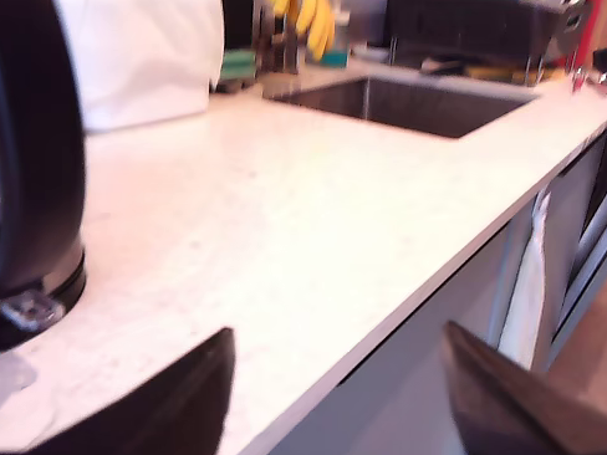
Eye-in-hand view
depth of the dish rack near (484, 26): 113 cm
the point at (394, 255) vs the point at (268, 448) nearer camera: the point at (268, 448)
depth reading for the point at (126, 228): 46 cm
